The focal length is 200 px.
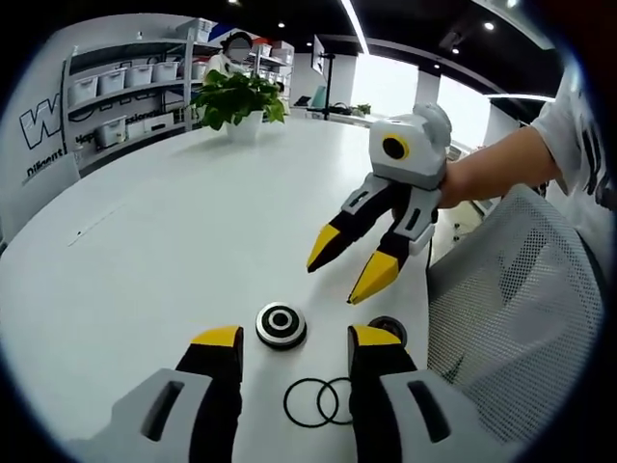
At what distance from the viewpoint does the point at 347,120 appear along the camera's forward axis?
287.0 cm

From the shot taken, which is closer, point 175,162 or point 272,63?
point 175,162

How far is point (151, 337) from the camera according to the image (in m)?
0.140

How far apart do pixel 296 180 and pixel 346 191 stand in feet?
0.364

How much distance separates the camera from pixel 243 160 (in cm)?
52.9

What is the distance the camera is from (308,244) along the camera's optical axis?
272 mm

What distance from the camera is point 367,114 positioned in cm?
340.9

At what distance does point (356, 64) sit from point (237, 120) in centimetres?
513.8

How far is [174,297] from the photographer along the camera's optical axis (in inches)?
7.20

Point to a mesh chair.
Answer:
(511, 318)

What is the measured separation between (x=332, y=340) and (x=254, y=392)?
84mm

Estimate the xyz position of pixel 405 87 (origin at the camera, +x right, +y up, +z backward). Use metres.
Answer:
(2.437, 3.595, -3.568)

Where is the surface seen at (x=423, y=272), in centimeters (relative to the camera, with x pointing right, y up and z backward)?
(16.5, -5.3, -24.8)

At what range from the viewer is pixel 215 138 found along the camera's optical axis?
0.779 meters

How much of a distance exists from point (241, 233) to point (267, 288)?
103 mm

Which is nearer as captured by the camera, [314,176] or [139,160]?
[314,176]

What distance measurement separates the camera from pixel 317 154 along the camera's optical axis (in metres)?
0.620

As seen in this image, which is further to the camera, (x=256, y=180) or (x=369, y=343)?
(x=256, y=180)

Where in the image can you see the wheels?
(281, 327)
